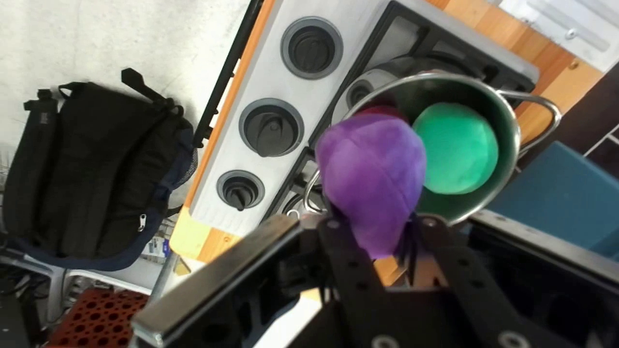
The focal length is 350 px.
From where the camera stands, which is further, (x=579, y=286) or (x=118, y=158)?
(x=118, y=158)

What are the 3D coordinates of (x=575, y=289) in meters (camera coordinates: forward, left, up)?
(0.102, -0.076, -0.033)

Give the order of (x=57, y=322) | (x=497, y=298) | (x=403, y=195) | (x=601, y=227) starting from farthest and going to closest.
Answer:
(x=57, y=322) → (x=601, y=227) → (x=403, y=195) → (x=497, y=298)

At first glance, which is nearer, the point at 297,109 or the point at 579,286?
the point at 579,286

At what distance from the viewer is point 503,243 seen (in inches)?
4.71

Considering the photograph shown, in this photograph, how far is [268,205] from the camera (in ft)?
1.225

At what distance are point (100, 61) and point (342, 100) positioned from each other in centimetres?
85.2

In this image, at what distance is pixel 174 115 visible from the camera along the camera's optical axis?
90.5cm

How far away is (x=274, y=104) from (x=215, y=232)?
18.7 cm

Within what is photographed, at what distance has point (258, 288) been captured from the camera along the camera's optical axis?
105 mm

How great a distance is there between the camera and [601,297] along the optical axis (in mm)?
96

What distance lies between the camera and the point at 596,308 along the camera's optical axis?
0.097 m

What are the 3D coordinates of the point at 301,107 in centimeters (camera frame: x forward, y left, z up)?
(31.1, 0.7, 5.9)

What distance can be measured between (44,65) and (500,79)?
104.6cm

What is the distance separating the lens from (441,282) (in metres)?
0.097

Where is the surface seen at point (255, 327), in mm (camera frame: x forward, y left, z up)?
(104, 16, -45)

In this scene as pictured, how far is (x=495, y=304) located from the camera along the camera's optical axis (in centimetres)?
8.1

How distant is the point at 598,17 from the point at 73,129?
3.125 ft

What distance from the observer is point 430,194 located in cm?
28.0

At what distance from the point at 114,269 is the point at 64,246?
0.477ft

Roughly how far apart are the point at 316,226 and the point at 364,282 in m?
0.042

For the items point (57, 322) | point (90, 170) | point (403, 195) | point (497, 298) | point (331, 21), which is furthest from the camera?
point (57, 322)

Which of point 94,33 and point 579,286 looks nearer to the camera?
point 579,286
